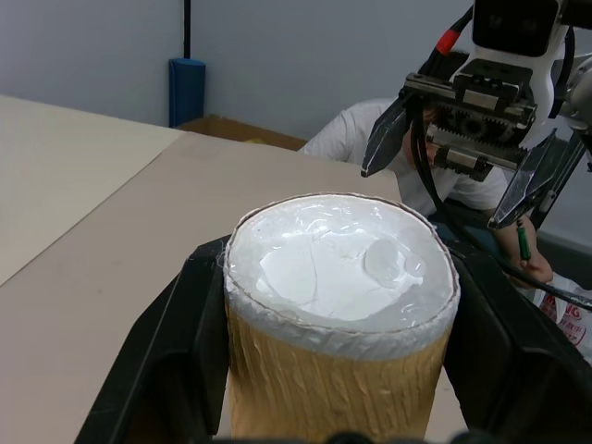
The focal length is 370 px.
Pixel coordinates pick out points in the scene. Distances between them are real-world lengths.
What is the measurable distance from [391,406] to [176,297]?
45mm

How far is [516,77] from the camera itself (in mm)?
181

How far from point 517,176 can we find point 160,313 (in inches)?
6.57

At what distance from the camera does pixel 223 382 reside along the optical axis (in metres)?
0.072

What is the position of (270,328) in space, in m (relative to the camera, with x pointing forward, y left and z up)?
(0.064, 0.004, -0.018)

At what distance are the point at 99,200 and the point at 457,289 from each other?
465 millimetres

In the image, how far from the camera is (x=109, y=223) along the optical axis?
1.337 ft

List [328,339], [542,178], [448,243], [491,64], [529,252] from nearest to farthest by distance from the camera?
[328,339]
[448,243]
[542,178]
[491,64]
[529,252]

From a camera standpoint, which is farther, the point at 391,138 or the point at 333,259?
the point at 391,138

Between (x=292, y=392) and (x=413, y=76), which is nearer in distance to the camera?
(x=292, y=392)

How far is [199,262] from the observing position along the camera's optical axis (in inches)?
3.17

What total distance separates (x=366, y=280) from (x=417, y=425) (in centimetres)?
3.1

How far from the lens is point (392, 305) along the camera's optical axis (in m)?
0.066

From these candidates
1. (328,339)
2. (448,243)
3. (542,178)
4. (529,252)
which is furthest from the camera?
(529,252)

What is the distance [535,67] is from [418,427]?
0.195m

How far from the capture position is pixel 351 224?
0.282 ft

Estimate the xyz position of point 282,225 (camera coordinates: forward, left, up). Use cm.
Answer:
(8.6, 0.3, 0.0)

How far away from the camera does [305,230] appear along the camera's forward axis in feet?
0.279

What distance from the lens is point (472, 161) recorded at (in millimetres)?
203

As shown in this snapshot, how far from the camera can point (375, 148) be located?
195 millimetres

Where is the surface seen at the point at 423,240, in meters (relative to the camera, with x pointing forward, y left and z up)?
(0.082, -0.029, -0.004)

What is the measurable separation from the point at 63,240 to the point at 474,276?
0.405 meters
